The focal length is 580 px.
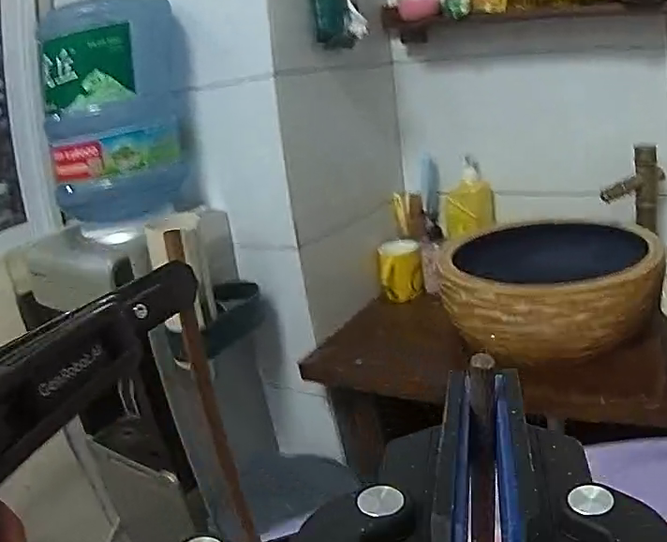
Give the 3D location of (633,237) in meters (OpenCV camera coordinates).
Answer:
(0.516, -0.056, 0.901)

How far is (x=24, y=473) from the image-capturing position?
3.392ft

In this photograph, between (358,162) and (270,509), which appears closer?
(270,509)

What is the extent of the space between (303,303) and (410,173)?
42.8 cm

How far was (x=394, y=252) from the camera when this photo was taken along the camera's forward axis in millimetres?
1172

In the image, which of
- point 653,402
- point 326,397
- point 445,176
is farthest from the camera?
point 445,176

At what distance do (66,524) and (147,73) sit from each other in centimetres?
94.2

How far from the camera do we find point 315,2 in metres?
0.940

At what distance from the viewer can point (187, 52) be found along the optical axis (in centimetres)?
99.9

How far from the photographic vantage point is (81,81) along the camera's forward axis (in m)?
0.844

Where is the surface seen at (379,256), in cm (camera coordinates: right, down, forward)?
(9.6, -3.0, 119.7)

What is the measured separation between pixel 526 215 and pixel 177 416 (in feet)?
2.634

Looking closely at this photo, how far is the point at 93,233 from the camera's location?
3.201 ft

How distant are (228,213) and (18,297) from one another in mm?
478

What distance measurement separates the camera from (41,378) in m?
0.122

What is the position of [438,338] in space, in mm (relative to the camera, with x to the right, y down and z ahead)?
(181, 119, 991)

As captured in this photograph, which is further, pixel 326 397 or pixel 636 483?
pixel 326 397

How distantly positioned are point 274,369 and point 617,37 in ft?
3.074

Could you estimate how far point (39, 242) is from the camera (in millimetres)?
1047

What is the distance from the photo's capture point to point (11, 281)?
1034mm

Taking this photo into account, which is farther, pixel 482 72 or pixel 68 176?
pixel 482 72

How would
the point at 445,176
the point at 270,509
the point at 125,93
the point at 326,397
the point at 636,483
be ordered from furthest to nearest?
the point at 445,176 > the point at 326,397 > the point at 270,509 > the point at 125,93 > the point at 636,483

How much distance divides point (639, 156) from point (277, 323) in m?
0.739
